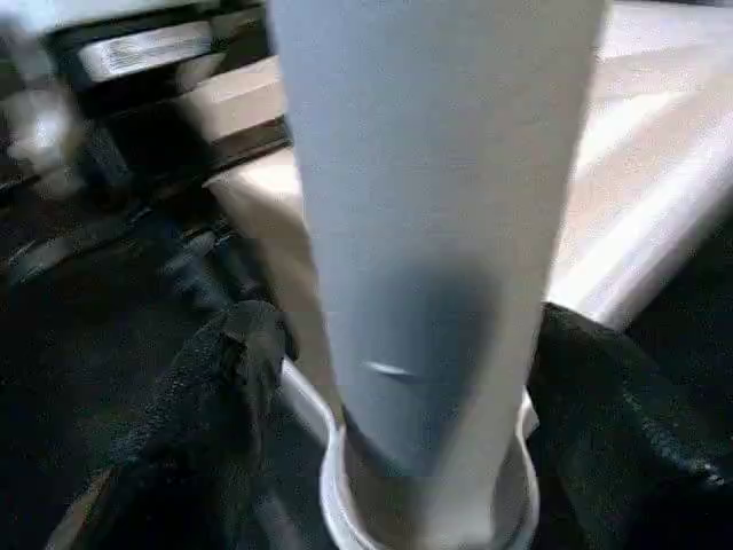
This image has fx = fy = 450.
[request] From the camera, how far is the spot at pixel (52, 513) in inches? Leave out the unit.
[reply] 7.3
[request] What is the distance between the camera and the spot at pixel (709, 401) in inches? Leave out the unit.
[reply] 8.1
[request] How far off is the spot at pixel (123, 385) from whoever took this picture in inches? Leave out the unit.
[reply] 9.1
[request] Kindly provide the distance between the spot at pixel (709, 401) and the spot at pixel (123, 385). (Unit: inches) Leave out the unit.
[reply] 11.1
